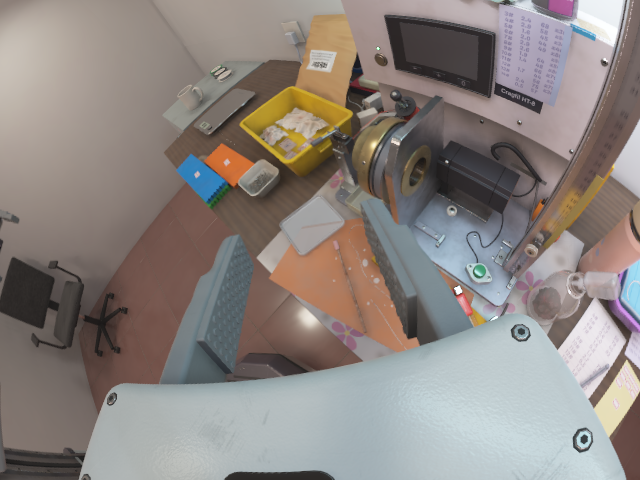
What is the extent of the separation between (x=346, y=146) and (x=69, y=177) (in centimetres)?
204.8

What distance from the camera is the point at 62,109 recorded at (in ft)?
3.28

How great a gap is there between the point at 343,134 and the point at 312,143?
0.05 metres

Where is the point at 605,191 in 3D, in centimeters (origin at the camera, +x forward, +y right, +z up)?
(30.6, 57.1, 9.7)

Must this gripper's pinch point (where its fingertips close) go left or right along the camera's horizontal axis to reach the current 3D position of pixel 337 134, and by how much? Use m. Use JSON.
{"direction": "right", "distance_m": 0.036}

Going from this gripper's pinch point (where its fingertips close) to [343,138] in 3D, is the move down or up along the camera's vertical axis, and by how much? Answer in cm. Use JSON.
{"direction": "up", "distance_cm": 14.5}

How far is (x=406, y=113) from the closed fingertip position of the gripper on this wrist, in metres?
0.25

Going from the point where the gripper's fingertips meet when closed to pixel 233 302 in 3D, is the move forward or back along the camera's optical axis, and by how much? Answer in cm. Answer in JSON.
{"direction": "back", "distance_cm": 4.0}

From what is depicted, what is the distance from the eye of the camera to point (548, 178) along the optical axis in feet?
0.91

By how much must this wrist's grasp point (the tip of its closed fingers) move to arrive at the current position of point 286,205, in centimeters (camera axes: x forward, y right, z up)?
(38.7, -5.9, 6.4)

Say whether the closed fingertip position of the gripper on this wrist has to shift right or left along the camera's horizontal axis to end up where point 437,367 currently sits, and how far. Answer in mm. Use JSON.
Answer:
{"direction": "right", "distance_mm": 29}

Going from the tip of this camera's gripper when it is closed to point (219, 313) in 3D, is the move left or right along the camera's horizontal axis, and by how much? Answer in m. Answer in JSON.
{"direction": "left", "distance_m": 0.028}

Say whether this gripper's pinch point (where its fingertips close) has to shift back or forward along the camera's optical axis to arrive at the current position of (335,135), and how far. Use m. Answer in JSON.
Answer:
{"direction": "forward", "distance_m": 0.239}

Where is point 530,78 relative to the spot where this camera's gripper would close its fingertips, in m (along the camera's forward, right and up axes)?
(0.034, 0.228, 0.162)

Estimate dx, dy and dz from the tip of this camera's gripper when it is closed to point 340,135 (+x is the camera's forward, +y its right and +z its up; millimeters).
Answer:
(234, 40, 151)

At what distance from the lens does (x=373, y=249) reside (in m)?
0.12

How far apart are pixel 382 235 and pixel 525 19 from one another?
0.861 feet

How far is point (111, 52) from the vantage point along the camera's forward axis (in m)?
1.05

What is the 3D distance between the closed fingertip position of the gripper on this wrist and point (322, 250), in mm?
314

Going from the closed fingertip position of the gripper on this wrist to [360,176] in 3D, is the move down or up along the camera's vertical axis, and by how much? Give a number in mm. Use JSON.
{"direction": "up", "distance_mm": 73}
